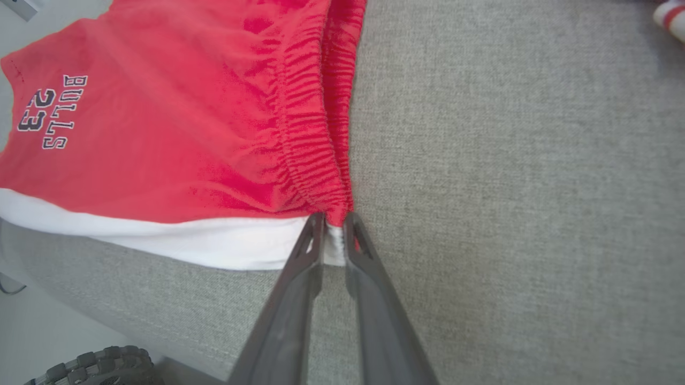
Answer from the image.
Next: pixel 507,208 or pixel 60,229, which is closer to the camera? The nearer to the camera, of pixel 507,208 and pixel 60,229, is pixel 507,208.
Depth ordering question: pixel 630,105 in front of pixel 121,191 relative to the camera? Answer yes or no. Yes
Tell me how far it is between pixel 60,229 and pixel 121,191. The Euclidean distance from pixel 60,229 to pixel 121,191 measures 0.052 meters.
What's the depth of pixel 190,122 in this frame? The distance between the lens and pixel 190,122 is 0.130 meters.
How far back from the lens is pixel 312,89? Relative to the camera, pixel 312,89 sits at a depth of 0.107 meters.
